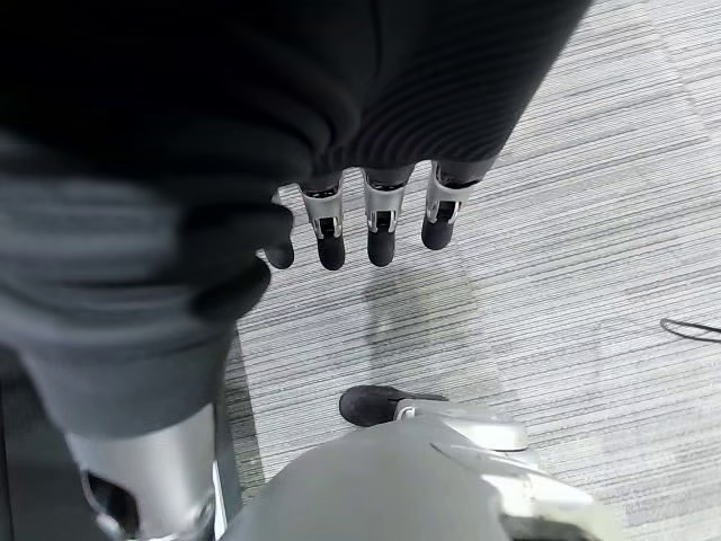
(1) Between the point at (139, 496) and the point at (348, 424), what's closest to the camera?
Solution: the point at (139, 496)
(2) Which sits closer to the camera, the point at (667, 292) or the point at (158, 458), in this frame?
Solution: the point at (158, 458)
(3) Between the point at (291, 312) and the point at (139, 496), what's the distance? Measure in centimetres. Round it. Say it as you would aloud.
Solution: fifty-one centimetres
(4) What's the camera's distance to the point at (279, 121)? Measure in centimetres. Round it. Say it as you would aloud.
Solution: six centimetres
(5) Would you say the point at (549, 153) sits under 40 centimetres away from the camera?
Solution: no
